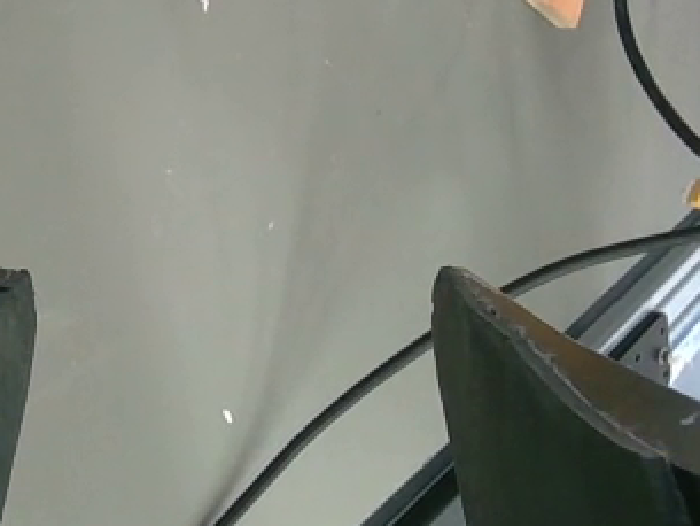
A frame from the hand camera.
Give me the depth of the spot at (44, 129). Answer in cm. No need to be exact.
31 centimeters.
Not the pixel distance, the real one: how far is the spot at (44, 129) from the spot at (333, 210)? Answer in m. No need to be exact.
Roughly 0.17 meters.
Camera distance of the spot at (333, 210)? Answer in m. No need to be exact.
About 0.44 meters from the camera.
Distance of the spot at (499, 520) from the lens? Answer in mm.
The spot at (499, 520) sits about 119 millimeters away.
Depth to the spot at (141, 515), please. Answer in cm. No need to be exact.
Roughly 39 centimeters.
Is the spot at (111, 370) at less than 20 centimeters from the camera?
No
